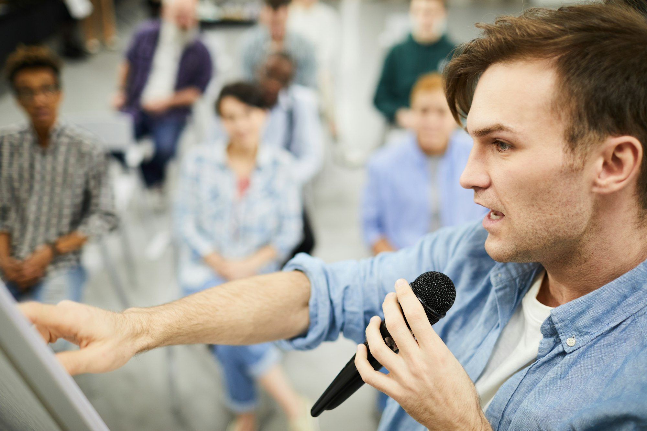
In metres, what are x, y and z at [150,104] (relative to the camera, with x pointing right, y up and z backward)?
(-1.17, 0.75, -3.20)

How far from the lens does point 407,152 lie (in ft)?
6.95

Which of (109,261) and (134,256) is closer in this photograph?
(109,261)

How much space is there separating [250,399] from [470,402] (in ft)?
4.76

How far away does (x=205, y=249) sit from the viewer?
2.01 meters

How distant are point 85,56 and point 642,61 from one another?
21.9 ft

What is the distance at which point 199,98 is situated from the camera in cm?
347

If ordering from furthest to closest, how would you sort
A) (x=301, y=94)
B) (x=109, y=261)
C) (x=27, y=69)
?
(x=301, y=94), (x=109, y=261), (x=27, y=69)

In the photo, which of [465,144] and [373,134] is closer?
[465,144]

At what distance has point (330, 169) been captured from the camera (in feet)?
13.2

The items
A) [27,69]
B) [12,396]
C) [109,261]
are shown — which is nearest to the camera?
[12,396]

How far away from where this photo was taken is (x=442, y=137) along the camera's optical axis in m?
2.08

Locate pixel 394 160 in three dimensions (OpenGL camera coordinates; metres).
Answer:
(0.32, 0.25, -2.11)

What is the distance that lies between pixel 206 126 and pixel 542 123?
402 cm

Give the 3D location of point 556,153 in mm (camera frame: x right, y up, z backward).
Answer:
(337, 90, -683)

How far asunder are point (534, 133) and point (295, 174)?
6.19 feet

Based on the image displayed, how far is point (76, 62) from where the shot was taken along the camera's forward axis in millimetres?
5895

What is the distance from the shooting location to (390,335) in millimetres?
684

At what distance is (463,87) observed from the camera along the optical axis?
884 millimetres

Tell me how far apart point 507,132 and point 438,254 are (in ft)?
1.02

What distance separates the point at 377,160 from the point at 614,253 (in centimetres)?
146

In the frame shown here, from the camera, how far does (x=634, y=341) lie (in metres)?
0.66

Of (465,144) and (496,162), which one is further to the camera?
(465,144)
